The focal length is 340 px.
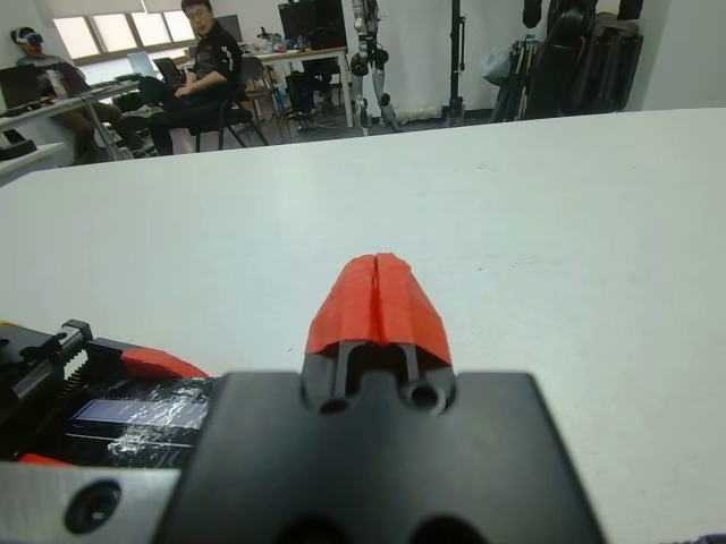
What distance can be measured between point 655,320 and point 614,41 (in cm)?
222.0

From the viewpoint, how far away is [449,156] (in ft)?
1.647

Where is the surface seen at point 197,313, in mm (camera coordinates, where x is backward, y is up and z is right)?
(-260, -15, -135)

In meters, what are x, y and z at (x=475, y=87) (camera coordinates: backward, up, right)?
(-2.720, 1.659, 0.821)

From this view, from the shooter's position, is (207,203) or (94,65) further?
(94,65)

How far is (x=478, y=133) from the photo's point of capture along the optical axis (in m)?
0.588

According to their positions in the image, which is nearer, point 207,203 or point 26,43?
point 207,203

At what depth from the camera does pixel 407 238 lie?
1.040ft

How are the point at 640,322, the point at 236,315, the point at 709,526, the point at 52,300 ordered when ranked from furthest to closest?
the point at 52,300 > the point at 236,315 > the point at 640,322 > the point at 709,526

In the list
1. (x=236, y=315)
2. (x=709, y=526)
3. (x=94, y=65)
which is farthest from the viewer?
(x=94, y=65)

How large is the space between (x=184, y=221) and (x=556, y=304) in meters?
0.412

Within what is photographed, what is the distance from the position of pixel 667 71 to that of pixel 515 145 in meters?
1.785

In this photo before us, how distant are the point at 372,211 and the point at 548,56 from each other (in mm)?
1808

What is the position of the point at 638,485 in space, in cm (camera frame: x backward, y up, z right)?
(-13.5, -7.8, 10.7)

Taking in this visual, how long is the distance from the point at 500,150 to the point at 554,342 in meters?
0.396

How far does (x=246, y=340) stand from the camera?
22.9cm

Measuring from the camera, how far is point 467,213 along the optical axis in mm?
345

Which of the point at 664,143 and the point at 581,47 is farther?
the point at 581,47

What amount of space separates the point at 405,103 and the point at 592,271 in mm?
3130

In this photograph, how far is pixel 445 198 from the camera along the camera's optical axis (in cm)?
38.1

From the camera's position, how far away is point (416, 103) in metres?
2.908

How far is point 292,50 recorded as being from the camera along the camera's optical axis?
9.551 ft

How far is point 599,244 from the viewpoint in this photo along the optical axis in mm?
275
